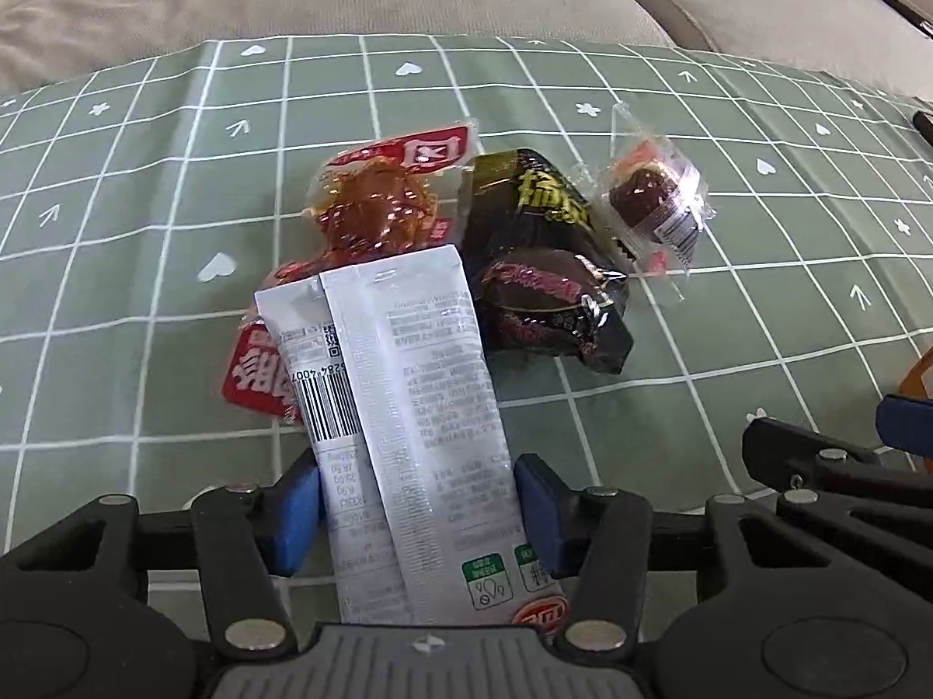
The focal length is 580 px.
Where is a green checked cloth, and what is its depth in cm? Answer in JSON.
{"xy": [29, 277], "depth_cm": 21.0}
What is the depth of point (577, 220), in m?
0.205
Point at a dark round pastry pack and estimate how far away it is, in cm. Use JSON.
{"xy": [548, 284], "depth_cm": 17.6}
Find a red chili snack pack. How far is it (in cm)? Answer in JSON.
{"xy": [375, 196], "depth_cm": 21.4}
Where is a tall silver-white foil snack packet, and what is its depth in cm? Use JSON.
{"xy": [405, 319], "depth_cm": 15.1}
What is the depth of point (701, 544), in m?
0.087
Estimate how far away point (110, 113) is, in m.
0.291
